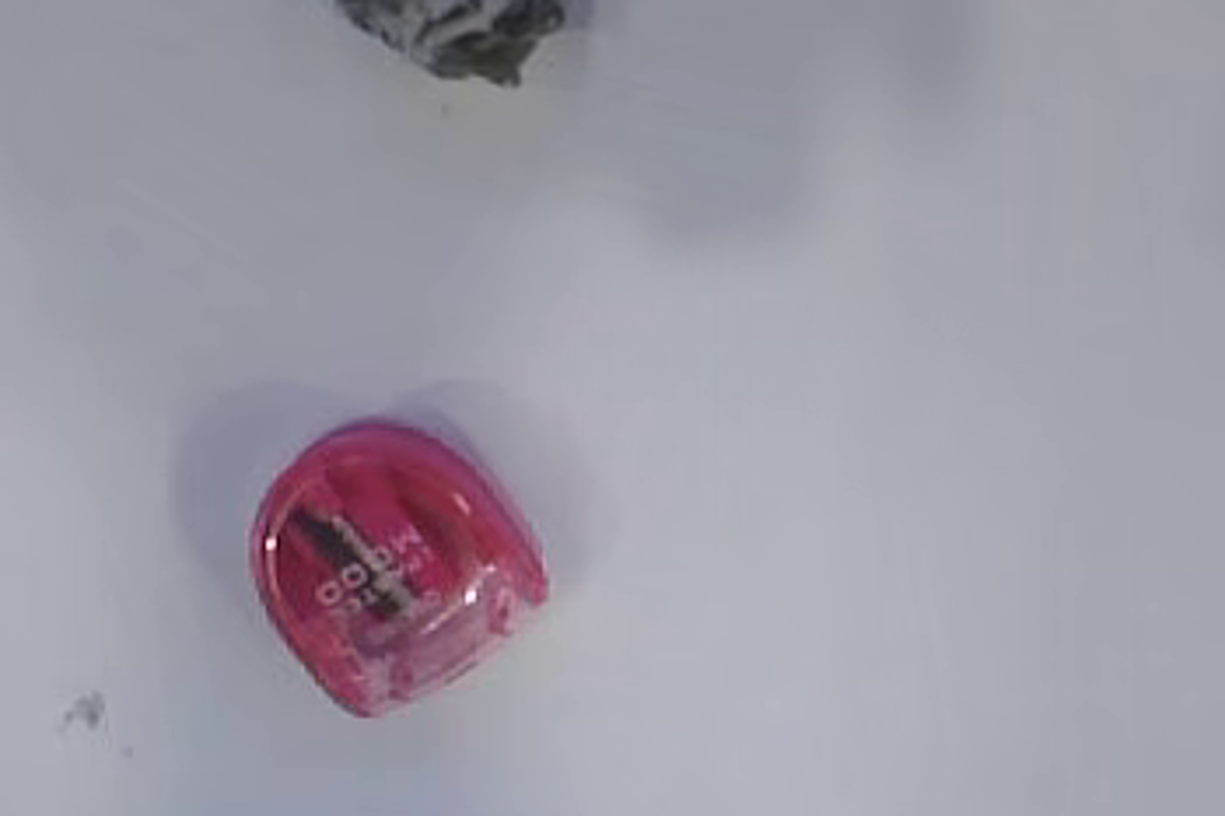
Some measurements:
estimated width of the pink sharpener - 1.5 inches
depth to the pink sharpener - 9.8 inches
